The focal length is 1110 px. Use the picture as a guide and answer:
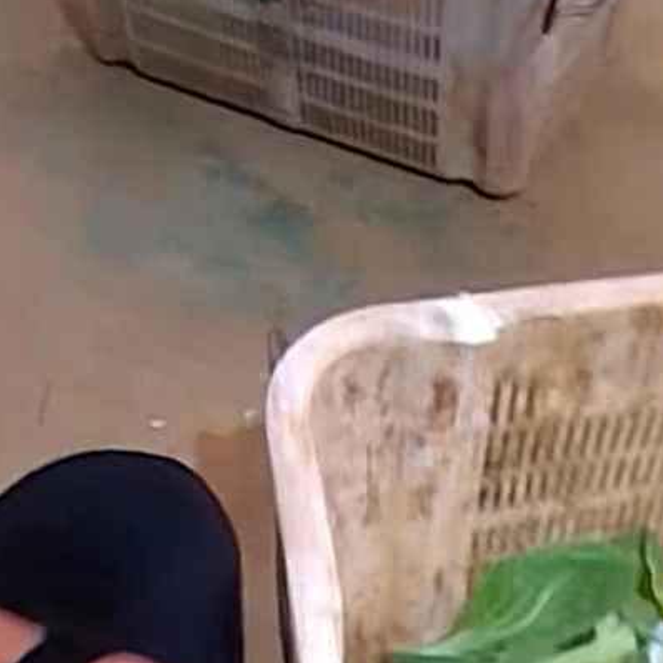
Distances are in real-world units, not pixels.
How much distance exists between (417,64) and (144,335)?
1.287 ft

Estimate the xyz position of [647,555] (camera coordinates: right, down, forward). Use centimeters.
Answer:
(22.1, 15.6, 76.8)

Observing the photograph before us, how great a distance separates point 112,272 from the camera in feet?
3.950

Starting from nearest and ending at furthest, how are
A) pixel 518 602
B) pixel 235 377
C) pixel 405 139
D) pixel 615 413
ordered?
pixel 615 413, pixel 518 602, pixel 235 377, pixel 405 139

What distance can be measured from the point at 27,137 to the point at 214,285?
0.319m

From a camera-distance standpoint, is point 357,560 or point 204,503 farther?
point 357,560

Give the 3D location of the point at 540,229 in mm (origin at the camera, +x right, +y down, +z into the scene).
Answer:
(239, -117, 1250)

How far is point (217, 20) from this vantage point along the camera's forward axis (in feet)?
3.915

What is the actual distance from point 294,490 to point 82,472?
98 mm

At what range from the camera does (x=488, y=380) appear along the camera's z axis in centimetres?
65.6

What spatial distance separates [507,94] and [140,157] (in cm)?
44.5

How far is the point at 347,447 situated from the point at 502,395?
0.099m

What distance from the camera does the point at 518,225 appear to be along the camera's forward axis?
4.061 ft

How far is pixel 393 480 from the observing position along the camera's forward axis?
2.235 ft

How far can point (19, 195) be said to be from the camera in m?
1.251

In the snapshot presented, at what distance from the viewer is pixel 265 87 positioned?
1.229m

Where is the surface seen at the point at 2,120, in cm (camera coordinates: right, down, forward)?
(-38.7, -24.9, 133.1)

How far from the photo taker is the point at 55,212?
1247 millimetres

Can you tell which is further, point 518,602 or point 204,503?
point 518,602

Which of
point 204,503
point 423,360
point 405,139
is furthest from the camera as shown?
point 405,139

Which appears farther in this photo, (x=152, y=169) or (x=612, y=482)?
(x=152, y=169)

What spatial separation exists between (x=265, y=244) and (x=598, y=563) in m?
0.554

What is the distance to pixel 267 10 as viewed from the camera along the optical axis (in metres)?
1.149
